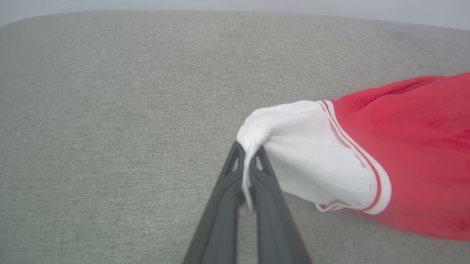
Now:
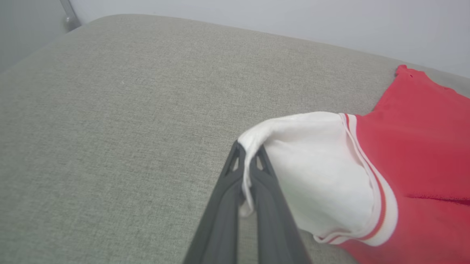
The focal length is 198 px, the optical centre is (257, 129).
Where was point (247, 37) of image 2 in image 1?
[169, 26]
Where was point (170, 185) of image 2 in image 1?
[92, 255]
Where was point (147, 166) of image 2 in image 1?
[63, 239]
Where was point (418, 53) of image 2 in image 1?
[373, 1]
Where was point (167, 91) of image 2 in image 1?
[73, 134]
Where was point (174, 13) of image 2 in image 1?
[87, 0]
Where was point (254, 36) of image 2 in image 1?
[178, 21]
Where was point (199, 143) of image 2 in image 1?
[116, 196]
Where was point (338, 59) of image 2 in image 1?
[278, 36]
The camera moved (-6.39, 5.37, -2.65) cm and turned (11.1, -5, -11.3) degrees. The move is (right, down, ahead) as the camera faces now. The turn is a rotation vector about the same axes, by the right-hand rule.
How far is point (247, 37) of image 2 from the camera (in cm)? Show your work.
Match in image 1: (169, 26)
Lens distortion: small
With the camera's turn undone = (169, 26) rotated by (-11.1, 5, 11.3) degrees = (211, 61)
Shift in x = 211 - 247 = -36 px
Pixels from centre = 211 - 257 = -46 px
Depth = (focal length * move right - pixels from centre * move ahead) / shift = (198 * (-6.39) - (-46) * (-2.65)) / (-36) = (-1265.22 - 121.9) / (-36) = -1387.12 / (-36) = 38.5 cm
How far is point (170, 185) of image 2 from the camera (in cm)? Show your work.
Match in image 1: (92, 255)
Lens distortion: too large to triangulate
Estimated depth ~ 16.8 cm
